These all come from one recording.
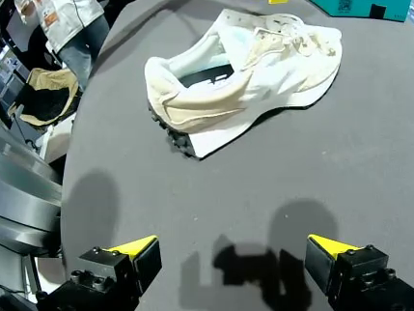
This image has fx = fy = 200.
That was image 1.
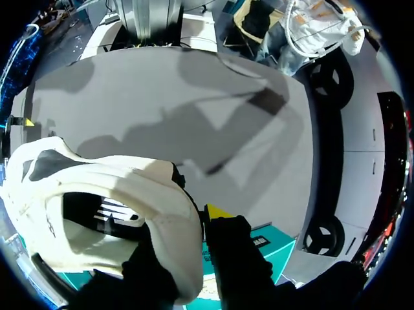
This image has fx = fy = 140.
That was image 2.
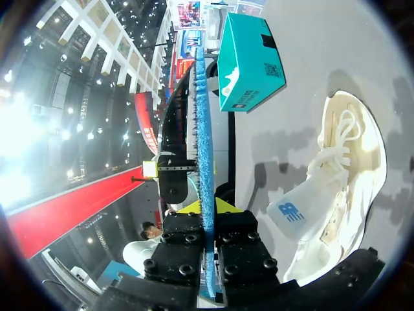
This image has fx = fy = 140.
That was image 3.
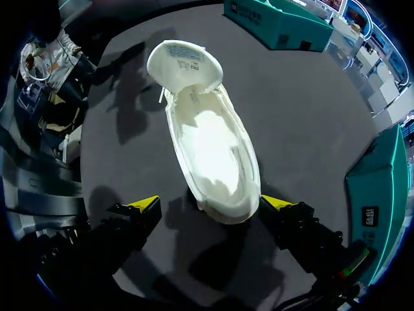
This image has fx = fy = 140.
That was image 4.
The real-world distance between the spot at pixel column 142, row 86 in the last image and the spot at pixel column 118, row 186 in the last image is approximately 242 mm.
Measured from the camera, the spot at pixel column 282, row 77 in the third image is 303 mm away.
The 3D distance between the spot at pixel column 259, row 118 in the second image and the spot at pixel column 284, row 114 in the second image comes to 139 mm.
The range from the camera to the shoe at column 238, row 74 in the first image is 199 mm.
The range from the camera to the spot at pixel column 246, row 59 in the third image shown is 296 mm.
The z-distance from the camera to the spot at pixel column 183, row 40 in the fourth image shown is 339 mm.
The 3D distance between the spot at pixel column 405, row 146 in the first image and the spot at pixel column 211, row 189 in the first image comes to 272 mm.
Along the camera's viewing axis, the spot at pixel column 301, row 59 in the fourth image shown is 289 mm out.
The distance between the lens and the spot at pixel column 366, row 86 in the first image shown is 233 mm.
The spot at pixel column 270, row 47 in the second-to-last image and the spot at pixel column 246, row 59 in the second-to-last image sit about 114 mm from each other.
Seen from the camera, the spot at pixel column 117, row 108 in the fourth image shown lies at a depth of 278 mm.
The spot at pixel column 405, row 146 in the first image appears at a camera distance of 178 mm.
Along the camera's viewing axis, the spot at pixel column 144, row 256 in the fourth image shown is 184 mm out.
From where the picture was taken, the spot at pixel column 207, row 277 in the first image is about 190 mm away.
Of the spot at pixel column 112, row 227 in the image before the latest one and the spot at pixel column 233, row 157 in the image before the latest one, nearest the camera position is the spot at pixel column 233, row 157 in the image before the latest one.
